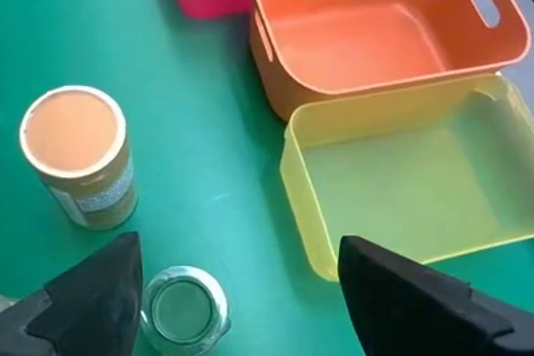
1. To bring the green-lidded jar located at (184, 306) toward the tan-topped jar located at (73, 140), should the gripper drag it leftward in the image?
yes
2. Suppose a gust pushed the tan-topped jar located at (73, 140) rightward in the camera's view. Would that bring it nearer to the green-lidded jar located at (184, 306) side to side?
yes
